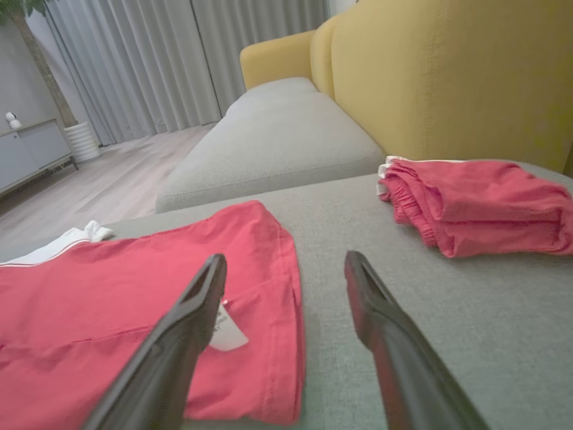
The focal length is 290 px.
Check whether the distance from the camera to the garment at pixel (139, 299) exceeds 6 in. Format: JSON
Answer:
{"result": true}
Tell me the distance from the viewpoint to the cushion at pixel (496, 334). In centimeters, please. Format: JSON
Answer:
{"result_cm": 18.2}
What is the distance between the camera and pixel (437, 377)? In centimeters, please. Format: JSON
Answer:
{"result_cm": 6.0}
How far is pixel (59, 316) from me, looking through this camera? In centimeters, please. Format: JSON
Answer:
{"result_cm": 26.2}
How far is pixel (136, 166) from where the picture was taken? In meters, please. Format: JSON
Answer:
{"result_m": 2.493}
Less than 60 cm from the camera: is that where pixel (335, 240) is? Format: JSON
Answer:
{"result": true}
